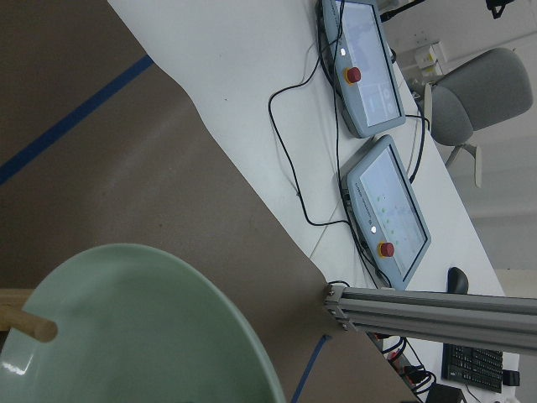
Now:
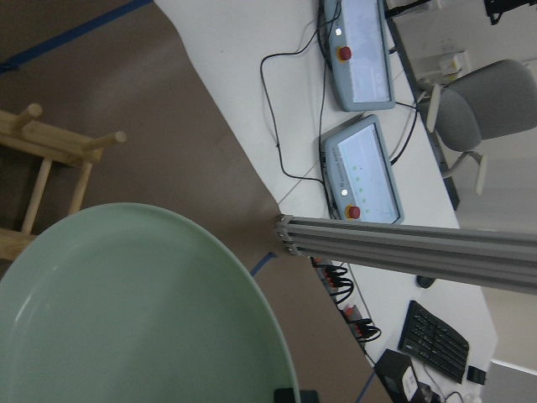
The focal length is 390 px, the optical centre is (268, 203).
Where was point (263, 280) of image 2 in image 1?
[320, 372]
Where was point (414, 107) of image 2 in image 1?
[419, 117]
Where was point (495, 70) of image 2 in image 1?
[484, 61]
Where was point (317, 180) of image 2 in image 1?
[343, 221]
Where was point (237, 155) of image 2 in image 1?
[272, 231]
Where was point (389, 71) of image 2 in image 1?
[395, 84]
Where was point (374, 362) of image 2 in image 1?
[423, 400]
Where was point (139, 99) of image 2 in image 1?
[154, 195]
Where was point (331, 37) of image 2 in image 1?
[336, 59]
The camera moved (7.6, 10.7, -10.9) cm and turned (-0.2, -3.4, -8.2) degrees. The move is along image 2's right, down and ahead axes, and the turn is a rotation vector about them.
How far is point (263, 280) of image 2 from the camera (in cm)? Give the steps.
Same point in image 1: (320, 372)
Lens distortion: small
With the camera's turn undone = (320, 372) rotated by (0.2, 3.4, 8.2) degrees = (319, 379)
Disparity in y = 379 - 280 = 99 px
Pixels from centre = 379 - 203 = 176 px
Depth = (focal length · move down - pixels from centre · move ahead) / disparity = (390 · 10.7 - 176 · (-10.9)) / 99 = (4173 - (-1918.4)) / 99 = 6091.4 / 99 = 61.5 cm
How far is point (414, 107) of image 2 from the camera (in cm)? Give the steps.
Same point in image 1: (419, 117)
Lens distortion: small
With the camera's turn undone = (419, 117) rotated by (0.2, 3.4, 8.2) degrees = (458, 138)
Disparity in x = 458 - 414 = 44 px
Pixels from centre = 458 - 268 = 190 px
Depth = (focal length · move right - pixels from centre · move ahead) / disparity = (390 · 7.6 - 190 · (-10.9)) / 44 = (2964 - (-2071)) / 44 = 5035 / 44 = 114.4 cm
